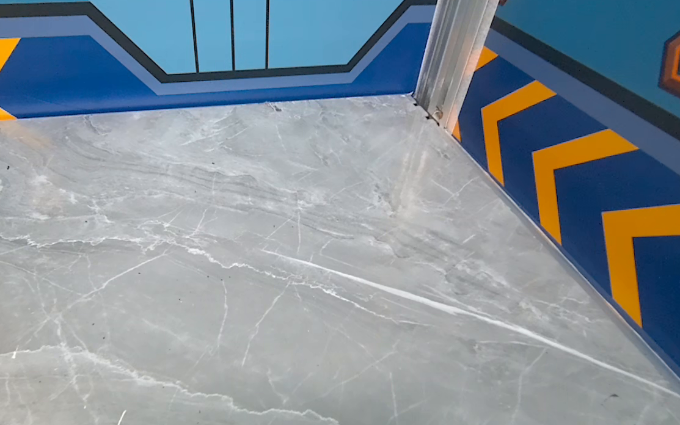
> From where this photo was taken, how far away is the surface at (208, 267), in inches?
Roughly 9.7 inches from the viewpoint.
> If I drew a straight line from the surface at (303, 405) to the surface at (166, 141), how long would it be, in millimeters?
approx 253 millimeters
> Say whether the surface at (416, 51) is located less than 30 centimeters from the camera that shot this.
No
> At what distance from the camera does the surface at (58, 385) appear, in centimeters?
17.5 centimeters.
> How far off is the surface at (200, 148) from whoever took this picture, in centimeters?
About 34.8 centimeters from the camera.
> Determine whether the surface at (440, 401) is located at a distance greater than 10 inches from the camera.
No
